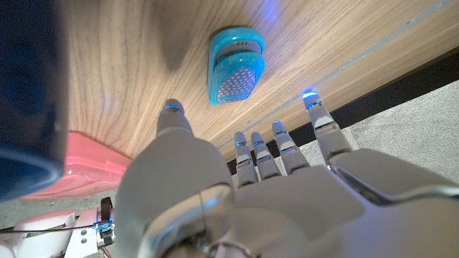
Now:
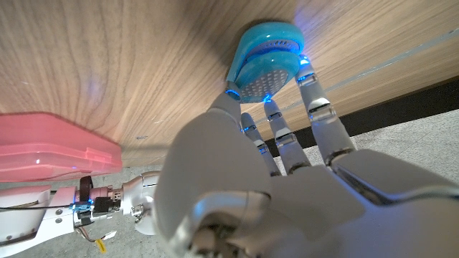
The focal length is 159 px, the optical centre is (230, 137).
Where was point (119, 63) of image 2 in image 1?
[136, 81]
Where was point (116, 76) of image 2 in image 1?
[133, 92]
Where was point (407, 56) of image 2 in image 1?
[378, 47]
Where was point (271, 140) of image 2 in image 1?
[272, 142]
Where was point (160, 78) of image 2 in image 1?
[168, 90]
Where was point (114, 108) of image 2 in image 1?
[129, 122]
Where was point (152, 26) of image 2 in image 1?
[162, 49]
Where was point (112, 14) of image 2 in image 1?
[133, 44]
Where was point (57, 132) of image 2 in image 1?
[83, 147]
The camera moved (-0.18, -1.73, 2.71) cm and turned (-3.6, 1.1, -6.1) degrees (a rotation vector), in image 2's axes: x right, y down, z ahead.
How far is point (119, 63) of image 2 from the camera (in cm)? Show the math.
In image 1: (136, 81)
Lens distortion: small, but non-square pixels can throw off triangulation
Depth ≈ 13.4 cm
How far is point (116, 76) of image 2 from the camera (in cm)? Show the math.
In image 1: (133, 92)
Lens distortion: small, but non-square pixels can throw off triangulation
Depth ≈ 14.8 cm
